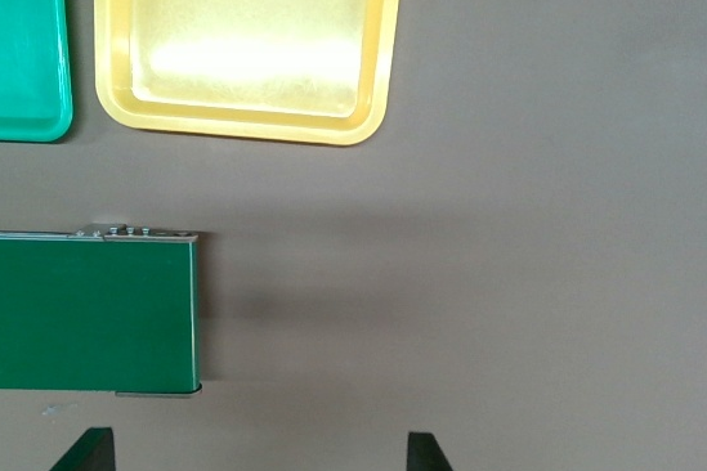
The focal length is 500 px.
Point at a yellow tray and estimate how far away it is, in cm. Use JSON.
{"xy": [250, 44], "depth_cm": 46.4}
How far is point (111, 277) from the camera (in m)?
0.456
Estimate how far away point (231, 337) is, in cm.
54.2
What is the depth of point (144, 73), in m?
0.471
